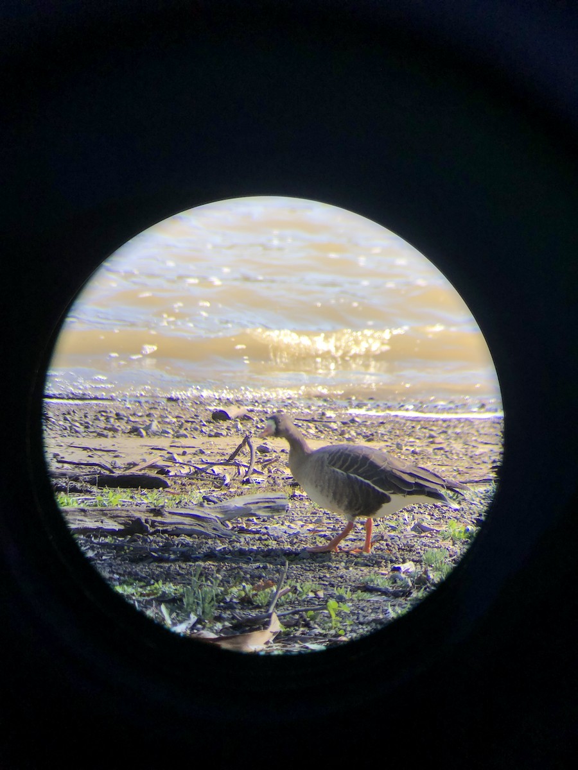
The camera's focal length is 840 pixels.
Q1. Can you tell how far the driftwood located at 172,517 is from the camera, in cm? Just the number.
A1. 270

Q2. Based on this photo, what's the distance between the goose located at 356,480 and the driftwood located at 172,517, in cm? Just the number.
A2. 60

Q3. Tell me how long the driftwood located at 172,517 is, end to end. (in cm) Just the number.
A3. 71

